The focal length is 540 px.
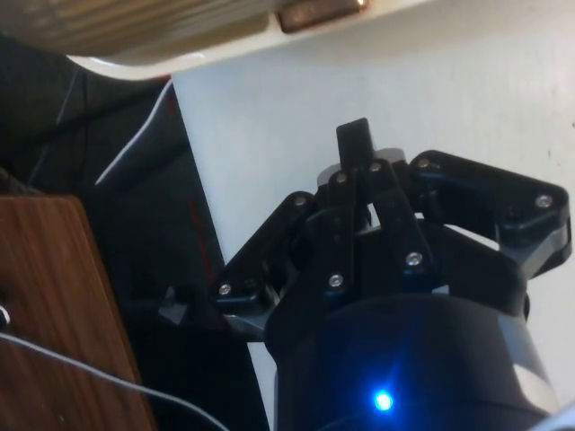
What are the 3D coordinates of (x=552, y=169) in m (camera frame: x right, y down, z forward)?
(0.182, -0.039, 0.382)

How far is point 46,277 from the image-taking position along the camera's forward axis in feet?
2.235

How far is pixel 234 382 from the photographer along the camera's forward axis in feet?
5.169

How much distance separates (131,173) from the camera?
4.966ft

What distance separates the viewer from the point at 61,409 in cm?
80.8

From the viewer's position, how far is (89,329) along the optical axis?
69.8 cm

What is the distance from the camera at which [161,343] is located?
176.1 cm

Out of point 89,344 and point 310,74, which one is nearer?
point 310,74

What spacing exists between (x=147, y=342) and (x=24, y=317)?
107.8 cm

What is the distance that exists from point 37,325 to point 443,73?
24.22 inches

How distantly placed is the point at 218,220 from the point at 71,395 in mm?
442

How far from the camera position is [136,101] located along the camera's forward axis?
4.061ft

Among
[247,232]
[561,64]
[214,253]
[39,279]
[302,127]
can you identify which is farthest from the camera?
[214,253]

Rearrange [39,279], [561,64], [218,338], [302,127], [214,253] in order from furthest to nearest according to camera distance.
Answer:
1. [218,338]
2. [214,253]
3. [39,279]
4. [302,127]
5. [561,64]

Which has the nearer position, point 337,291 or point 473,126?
point 337,291

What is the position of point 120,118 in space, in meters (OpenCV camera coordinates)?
(-0.429, -0.273, 1.400)

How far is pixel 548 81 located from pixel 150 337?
1.626 m

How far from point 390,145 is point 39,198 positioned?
41.7 centimetres

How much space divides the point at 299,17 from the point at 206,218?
129.3cm

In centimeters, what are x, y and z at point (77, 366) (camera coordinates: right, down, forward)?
(-28.6, 19.2, 74.5)

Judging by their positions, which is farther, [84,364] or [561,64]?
[84,364]

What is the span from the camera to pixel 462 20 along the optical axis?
1.176 feet

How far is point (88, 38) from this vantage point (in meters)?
0.239
